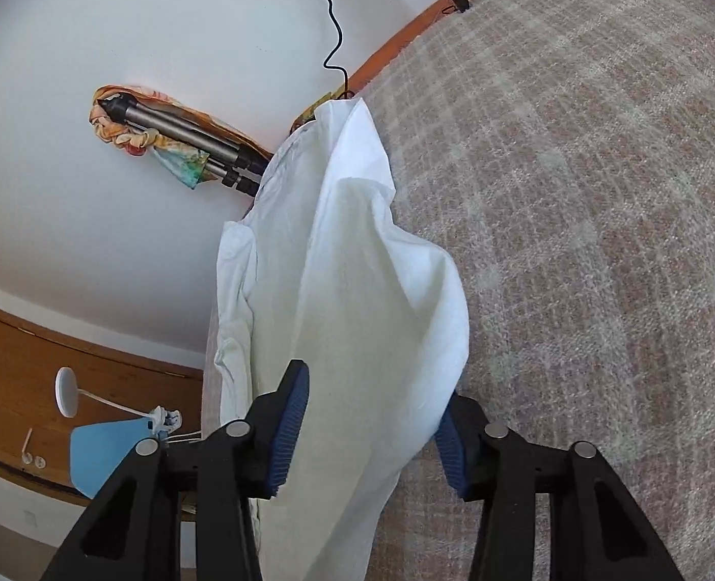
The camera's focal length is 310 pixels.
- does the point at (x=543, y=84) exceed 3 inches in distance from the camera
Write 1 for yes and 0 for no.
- 1
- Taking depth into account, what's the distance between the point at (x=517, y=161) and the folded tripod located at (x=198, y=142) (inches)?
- 16.1 inches.
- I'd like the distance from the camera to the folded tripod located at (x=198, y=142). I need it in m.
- 0.364 metres.
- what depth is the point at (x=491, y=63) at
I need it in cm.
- 14.8 centimetres.
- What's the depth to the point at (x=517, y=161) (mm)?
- 124 millimetres.
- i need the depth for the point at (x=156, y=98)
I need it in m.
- 0.299 metres.
